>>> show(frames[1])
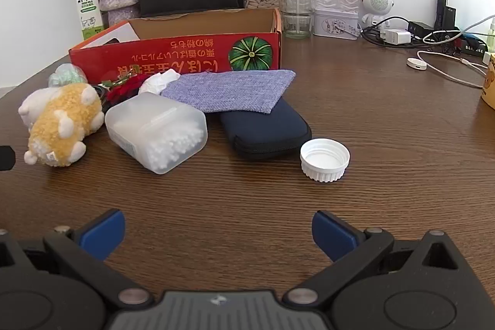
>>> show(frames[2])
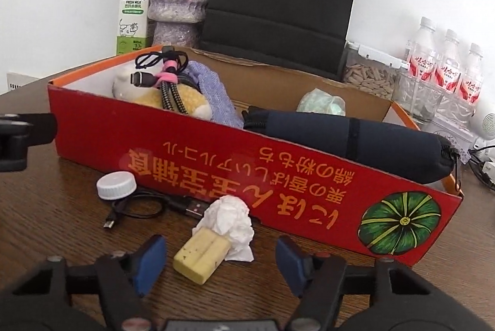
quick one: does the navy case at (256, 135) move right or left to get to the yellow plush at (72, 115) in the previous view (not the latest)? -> left
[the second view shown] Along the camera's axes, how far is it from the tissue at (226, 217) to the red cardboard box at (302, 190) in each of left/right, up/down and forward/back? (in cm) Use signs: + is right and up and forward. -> 4.8, 1.6, 0.4
